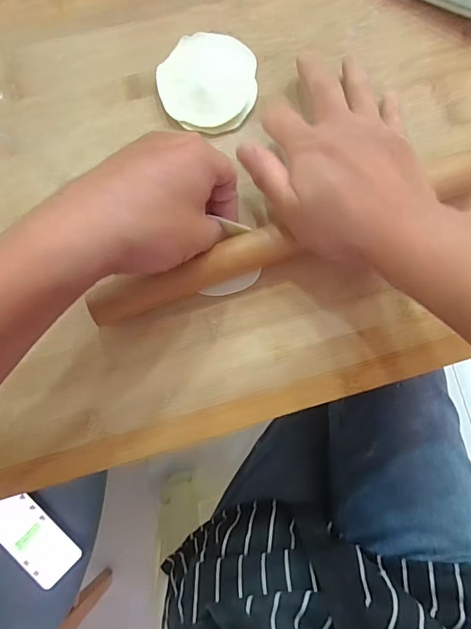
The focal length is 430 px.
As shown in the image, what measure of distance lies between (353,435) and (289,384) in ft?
0.558

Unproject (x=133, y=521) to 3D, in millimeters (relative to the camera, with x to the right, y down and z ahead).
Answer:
(-249, 506, 1051)

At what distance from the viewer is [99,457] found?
11.69 inches

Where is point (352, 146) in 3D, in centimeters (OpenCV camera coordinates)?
(7.2, -10.4, 26.7)

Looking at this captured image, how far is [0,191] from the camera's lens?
0.321 m

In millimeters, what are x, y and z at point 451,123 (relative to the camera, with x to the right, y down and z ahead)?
(170, -150, 338)

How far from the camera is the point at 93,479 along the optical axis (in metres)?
0.600

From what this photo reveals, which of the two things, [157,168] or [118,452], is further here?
[118,452]

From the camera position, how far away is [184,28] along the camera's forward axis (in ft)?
1.126

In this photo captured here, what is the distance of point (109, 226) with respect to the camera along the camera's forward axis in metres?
0.200

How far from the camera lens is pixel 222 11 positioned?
1.134ft

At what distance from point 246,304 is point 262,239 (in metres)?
0.050

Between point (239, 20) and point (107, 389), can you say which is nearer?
point (107, 389)

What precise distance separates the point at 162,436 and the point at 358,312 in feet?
0.537

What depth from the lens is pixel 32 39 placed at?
343 millimetres

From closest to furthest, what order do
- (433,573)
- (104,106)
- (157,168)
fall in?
(157,168)
(104,106)
(433,573)

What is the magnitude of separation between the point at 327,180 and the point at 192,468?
90.6 centimetres

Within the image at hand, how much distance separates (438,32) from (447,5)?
20 mm

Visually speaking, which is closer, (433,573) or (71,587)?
(433,573)

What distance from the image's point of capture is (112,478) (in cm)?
102.9

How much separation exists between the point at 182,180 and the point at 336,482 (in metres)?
0.367

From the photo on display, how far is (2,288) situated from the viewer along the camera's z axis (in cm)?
18.4

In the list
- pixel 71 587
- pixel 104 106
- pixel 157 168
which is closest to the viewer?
pixel 157 168
